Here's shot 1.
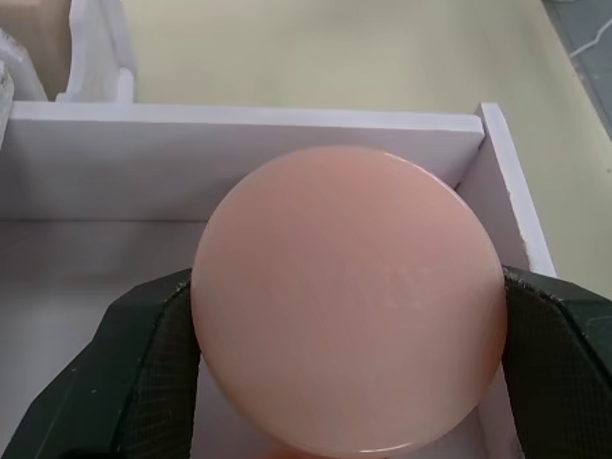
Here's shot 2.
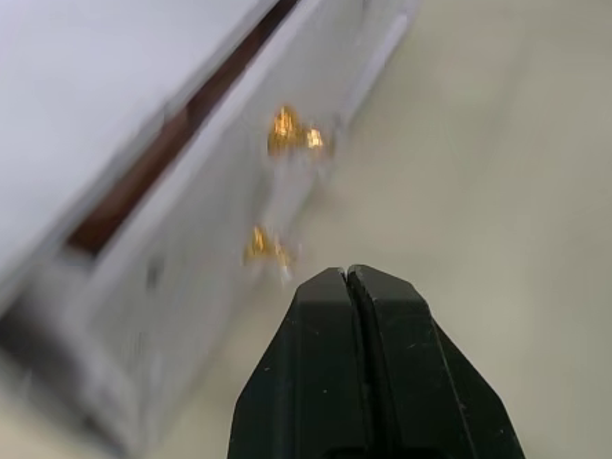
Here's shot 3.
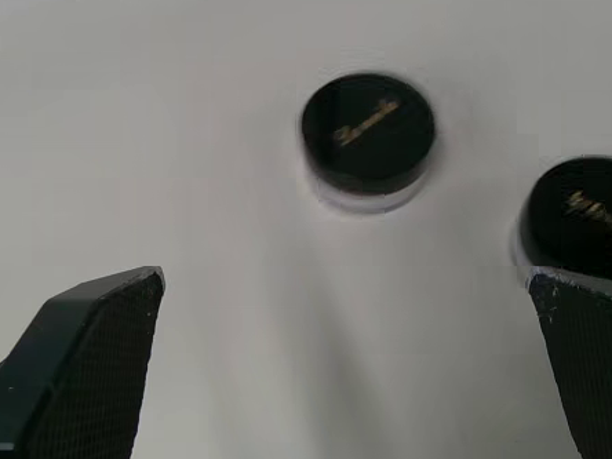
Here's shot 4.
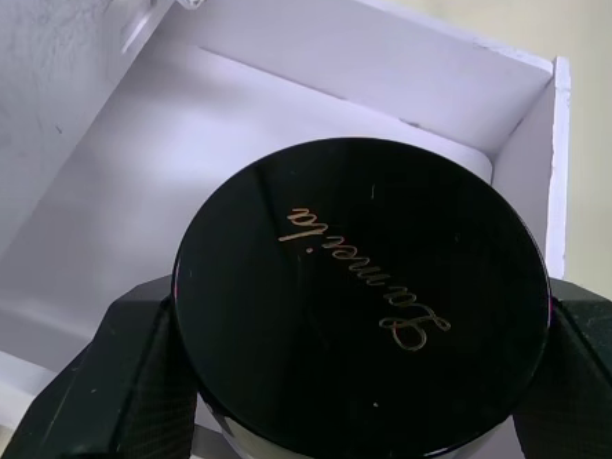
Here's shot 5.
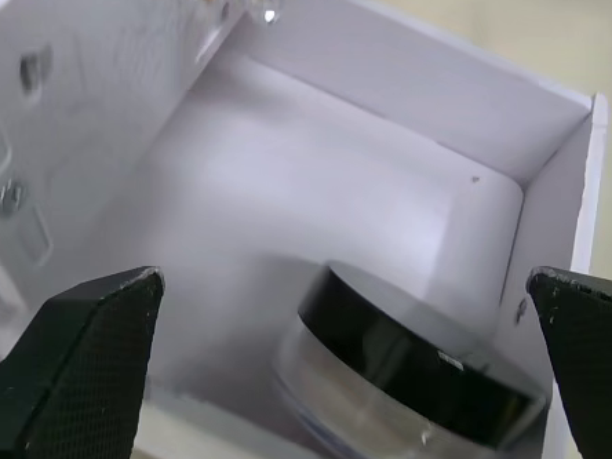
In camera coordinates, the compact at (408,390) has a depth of 10.3 centimeters.
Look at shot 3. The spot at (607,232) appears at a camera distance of 17.4 centimeters.
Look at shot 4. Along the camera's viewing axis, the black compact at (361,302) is 7.5 centimeters out.
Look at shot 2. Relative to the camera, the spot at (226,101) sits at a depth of 12.3 centimeters.
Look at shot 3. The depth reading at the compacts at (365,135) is 20.4 centimeters.
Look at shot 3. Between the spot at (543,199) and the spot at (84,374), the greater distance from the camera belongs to the spot at (543,199).
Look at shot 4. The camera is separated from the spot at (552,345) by 7.5 centimeters.
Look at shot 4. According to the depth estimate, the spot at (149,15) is 12.0 centimeters from the camera.
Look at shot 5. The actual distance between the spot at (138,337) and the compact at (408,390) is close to 5.1 centimeters.
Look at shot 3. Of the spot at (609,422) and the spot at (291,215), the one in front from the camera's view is the spot at (609,422).
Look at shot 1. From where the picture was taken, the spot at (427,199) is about 9.9 centimeters away.
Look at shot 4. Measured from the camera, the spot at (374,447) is 6.4 centimeters away.
